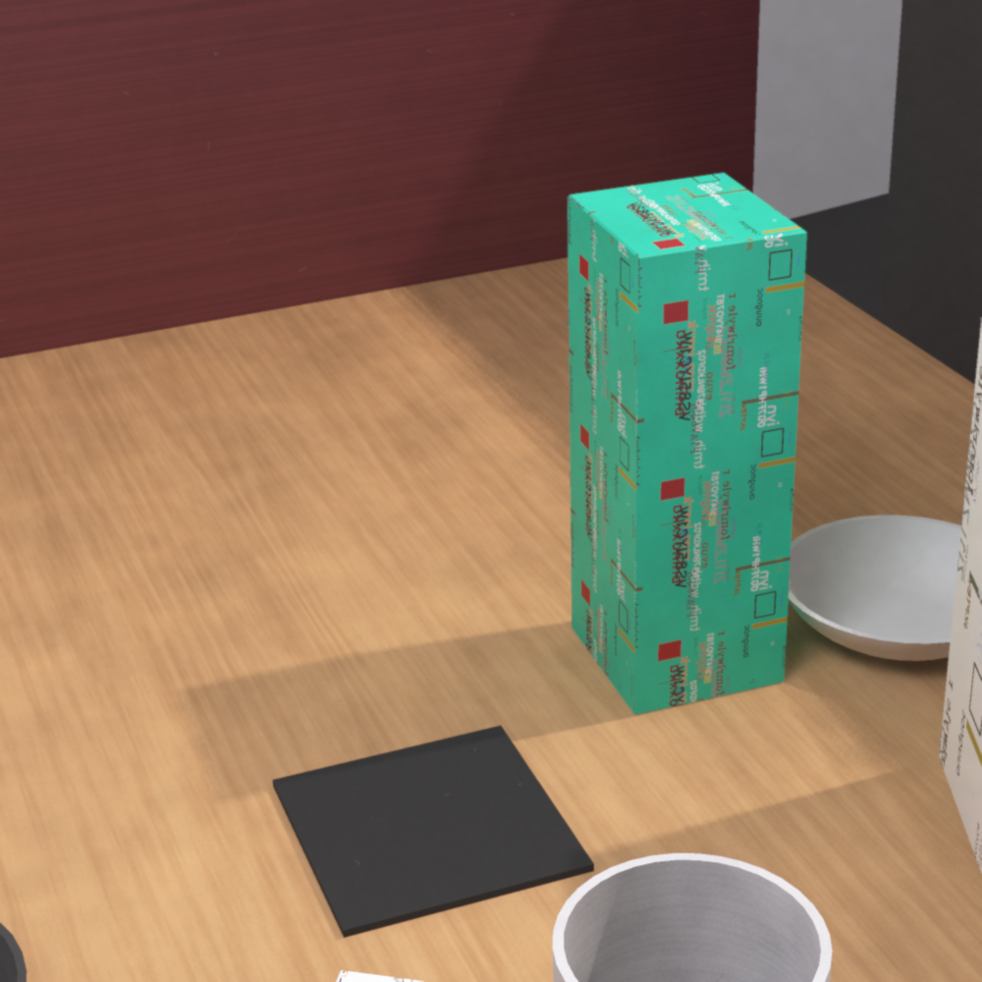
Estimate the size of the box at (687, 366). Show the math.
True size ≈ 21.6 cm
Edge pixels: (686, 179), (691, 701)
Size in the image = sqrt((691 - 686)^2 + (701 - 179)^2) = 522 px
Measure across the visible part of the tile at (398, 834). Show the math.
True size ≈ 9.8 cm
Edge pixels: (306, 859), (547, 795)
Size in the image = sqrt((547 - 306)^2 + (859 - 795)^2) = 249 px
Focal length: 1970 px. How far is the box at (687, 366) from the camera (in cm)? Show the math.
Distance = focal length * true size / size in the image = 1970 * 21.6 / 522 = 81.5 cm
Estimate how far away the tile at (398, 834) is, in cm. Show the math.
Distance = focal length * true size / size in the image = 1970 * 9.8 / 249 = 77.5 cm
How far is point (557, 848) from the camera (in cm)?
74.0
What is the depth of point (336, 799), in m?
0.770
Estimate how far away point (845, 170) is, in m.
4.027
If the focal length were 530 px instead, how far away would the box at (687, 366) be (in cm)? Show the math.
Distance = focal length * true size / size in the image = 530 * 21.6 / 522 = 21.9 cm
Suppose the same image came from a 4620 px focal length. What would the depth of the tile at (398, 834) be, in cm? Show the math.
Distance = focal length * true size / size in the image = 4620 * 9.8 / 249 = 181.8 cm
